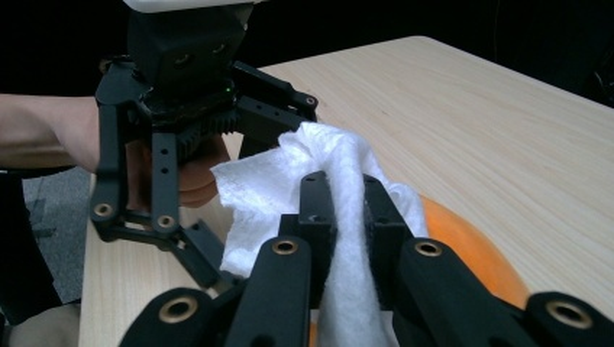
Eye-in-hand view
Please identify which of the surface at <490, 155> and the surface at <582, 247> is nearest the camera.
the surface at <582, 247>

Less than 30 cm between the lens and the surface at <504, 87>? Reply YES or NO.
NO

Which one is more distant from the lens: the surface at <307, 250> or the surface at <236, 120>?
the surface at <236, 120>

What's the 3D distance the surface at <490, 155> to the surface at <504, 87>?
18.2 cm

Give the depth of the surface at <491, 73> relative to the camera.
48.9 cm

Is distance camera to the surface at <320, 57> smaller than 30 cm? Reply YES or NO.
NO

